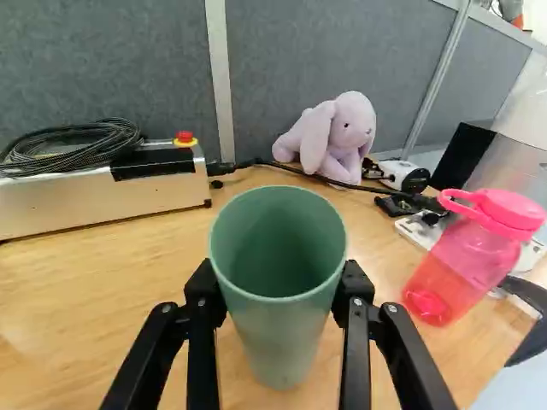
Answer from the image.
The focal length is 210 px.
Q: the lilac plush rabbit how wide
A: 8.0 in.
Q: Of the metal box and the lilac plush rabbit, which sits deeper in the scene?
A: The lilac plush rabbit.
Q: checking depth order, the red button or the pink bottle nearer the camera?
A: The pink bottle.
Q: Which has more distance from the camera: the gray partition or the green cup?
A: The gray partition.
